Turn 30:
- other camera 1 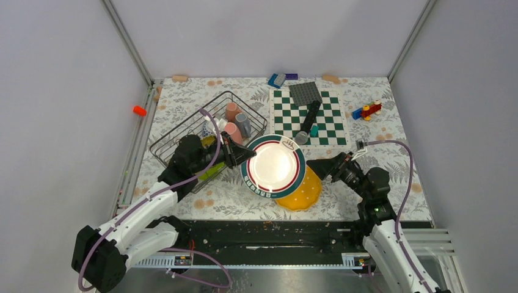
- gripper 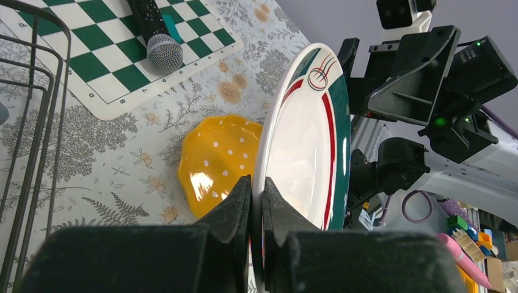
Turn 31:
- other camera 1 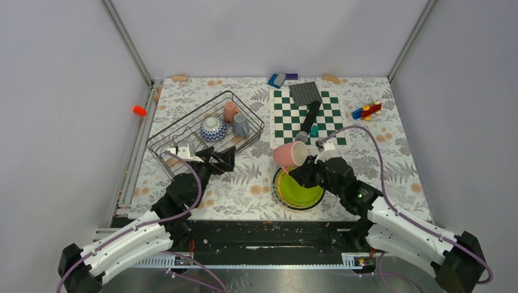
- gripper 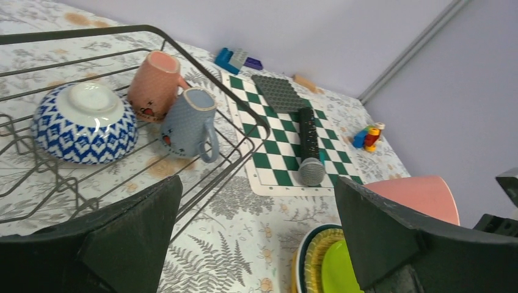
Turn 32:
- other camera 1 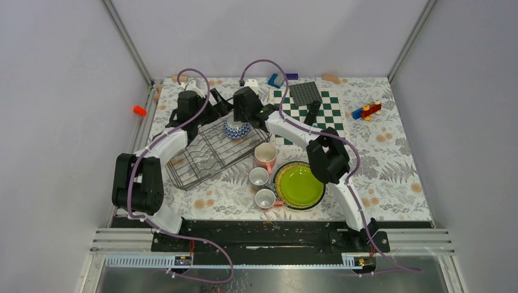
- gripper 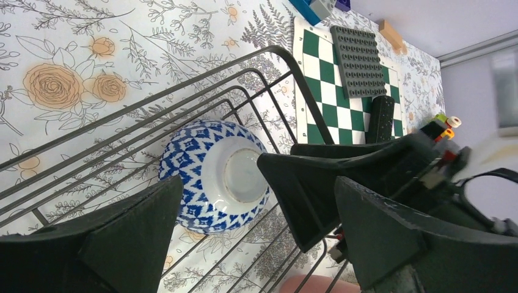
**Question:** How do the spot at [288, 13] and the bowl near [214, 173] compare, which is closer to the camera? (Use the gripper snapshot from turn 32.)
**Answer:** the bowl near [214, 173]

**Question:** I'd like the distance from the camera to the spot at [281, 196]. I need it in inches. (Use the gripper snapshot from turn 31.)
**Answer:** 18.4 inches

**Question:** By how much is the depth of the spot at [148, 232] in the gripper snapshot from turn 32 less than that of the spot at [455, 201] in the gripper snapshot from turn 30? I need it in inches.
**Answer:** 26.1 inches

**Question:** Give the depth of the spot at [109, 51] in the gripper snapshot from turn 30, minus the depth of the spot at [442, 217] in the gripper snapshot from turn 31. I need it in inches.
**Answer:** 4.7 inches

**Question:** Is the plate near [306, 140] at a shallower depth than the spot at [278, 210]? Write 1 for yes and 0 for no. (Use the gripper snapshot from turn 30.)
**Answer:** 0

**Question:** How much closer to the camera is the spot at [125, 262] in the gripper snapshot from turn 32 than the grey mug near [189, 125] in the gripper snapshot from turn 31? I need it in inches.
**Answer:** 10.0 inches

